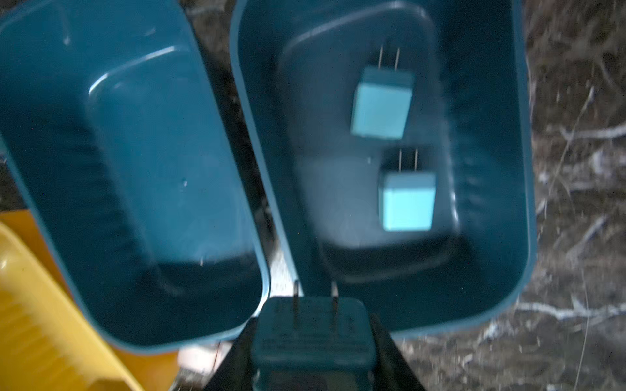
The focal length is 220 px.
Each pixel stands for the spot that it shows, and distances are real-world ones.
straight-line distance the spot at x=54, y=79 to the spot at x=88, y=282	16.1 centimetres
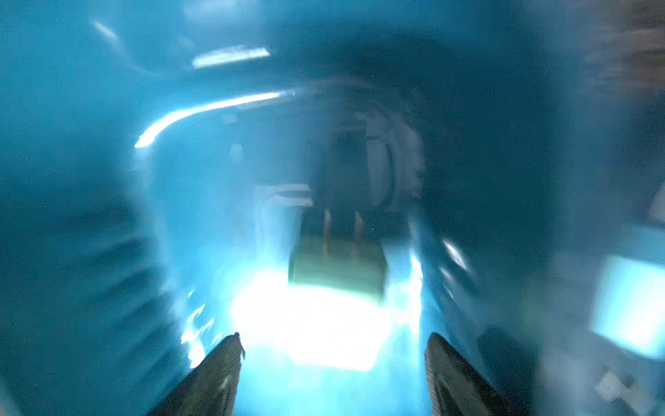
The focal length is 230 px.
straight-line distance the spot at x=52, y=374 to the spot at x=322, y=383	12.6 centimetres
